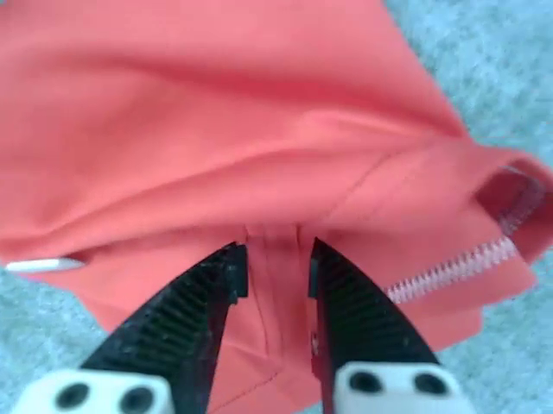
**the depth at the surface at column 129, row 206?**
13.2 centimeters

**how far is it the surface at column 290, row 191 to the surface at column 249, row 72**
4.1 centimeters

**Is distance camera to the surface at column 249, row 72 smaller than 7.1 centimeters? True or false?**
false

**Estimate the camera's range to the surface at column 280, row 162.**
12.9 centimeters

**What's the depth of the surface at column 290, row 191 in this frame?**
12.8 centimeters

